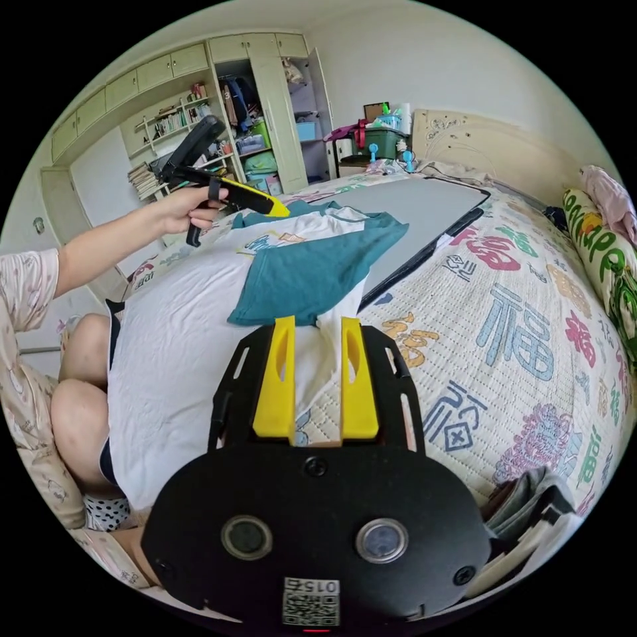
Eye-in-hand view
I need to know: is the point at (473, 232) over 20 centimetres from the camera? (Y/N) Answer: Y
Which one's nearer, the point at (186, 442) or the point at (399, 261)? Answer: The point at (186, 442)
Going by depth from the camera, is the point at (420, 238) the nearer one relative to the point at (190, 225)? (Y/N) Answer: N
